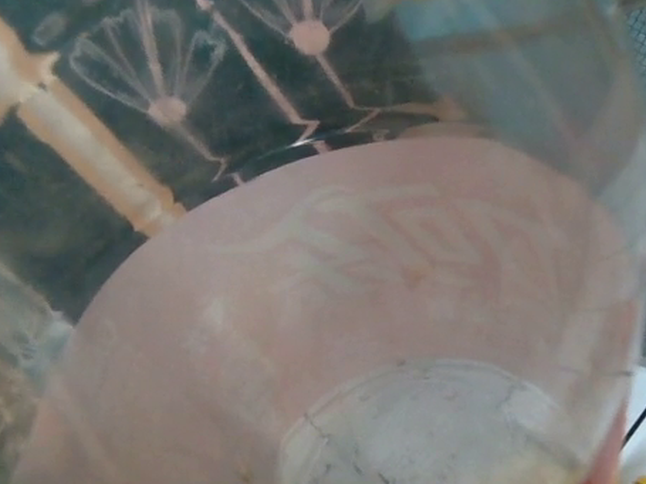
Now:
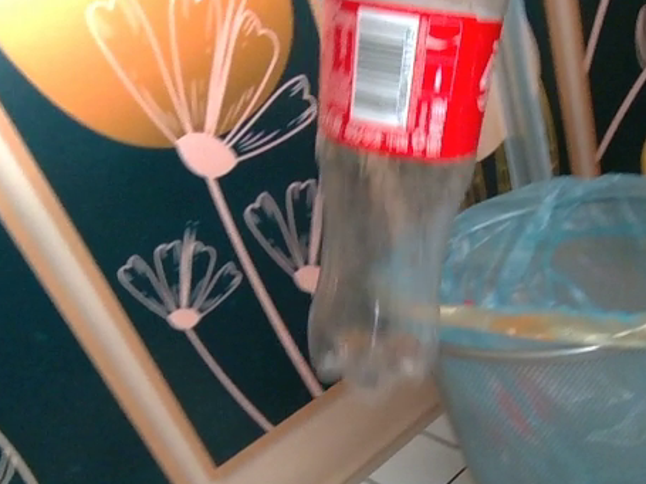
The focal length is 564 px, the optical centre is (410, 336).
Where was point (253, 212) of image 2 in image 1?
out of view
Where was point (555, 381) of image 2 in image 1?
[640, 54]
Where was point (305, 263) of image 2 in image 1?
[302, 17]
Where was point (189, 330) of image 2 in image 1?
[183, 125]
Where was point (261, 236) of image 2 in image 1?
out of view
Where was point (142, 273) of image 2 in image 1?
[103, 60]
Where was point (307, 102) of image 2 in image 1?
out of view
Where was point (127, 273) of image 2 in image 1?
[84, 62]
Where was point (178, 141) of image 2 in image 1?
out of view
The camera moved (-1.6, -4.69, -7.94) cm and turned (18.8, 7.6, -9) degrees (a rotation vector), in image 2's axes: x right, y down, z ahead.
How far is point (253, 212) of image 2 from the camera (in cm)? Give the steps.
Match in image 1: out of view, so can't triangulate
Estimated depth ≈ 58.0 cm
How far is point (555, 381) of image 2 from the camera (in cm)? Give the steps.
Match in image 1: (640, 54)
Lens distortion: small
Corrected for the turn = (640, 54) rotated by (-18.8, -7.6, 9) degrees = (563, 293)
Shift in y = 293 − 381 = -88 px
Pixels from centre = 293 − 336 = -43 px
Depth = (focal length × move down − pixels from centre × move ahead) / shift = (564 × (-4.69) − (-43) × (-7.94)) / (-88) = (-2645.16 − 341.42) / (-88) = -2986.58 / (-88) = 33.9 cm
